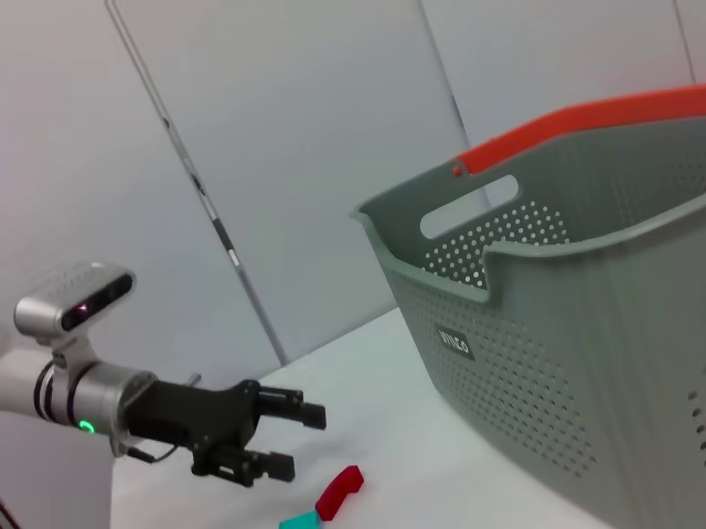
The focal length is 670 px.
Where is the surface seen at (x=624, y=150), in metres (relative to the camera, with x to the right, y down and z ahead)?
(0.240, -0.106, 0.611)

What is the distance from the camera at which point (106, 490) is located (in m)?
0.88

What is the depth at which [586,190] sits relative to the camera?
0.67m

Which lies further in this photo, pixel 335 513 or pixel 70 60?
pixel 70 60

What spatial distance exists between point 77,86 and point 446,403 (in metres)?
0.55

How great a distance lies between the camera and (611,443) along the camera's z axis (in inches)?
14.28

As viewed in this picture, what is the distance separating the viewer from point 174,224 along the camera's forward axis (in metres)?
0.84

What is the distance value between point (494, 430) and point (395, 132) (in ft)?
1.66

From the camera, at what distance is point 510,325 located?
393mm

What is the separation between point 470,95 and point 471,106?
0.051 feet

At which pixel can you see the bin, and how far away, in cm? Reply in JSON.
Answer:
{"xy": [574, 332], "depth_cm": 34.1}

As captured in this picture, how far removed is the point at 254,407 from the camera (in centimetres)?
54.6

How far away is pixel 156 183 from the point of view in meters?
0.82

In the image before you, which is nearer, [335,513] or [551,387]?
[551,387]

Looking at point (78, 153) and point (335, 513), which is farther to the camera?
point (78, 153)

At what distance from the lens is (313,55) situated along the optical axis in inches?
33.61

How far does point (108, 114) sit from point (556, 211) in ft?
1.71

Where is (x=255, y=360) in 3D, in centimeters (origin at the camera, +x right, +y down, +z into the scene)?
(-14.1, 12.7, 90.0)
